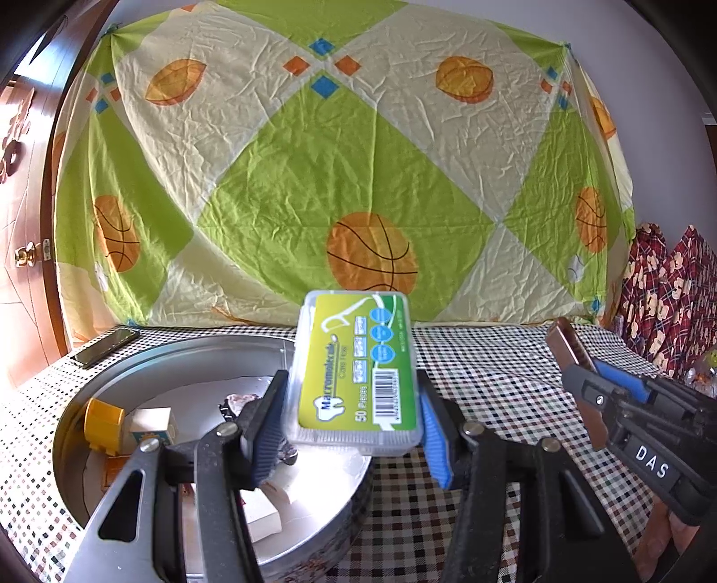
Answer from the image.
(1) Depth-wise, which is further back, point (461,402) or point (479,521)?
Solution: Point (461,402)
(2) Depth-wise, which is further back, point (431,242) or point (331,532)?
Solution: Point (431,242)
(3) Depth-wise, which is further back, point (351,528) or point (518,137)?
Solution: Point (518,137)
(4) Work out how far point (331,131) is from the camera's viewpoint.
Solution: 37.7 cm
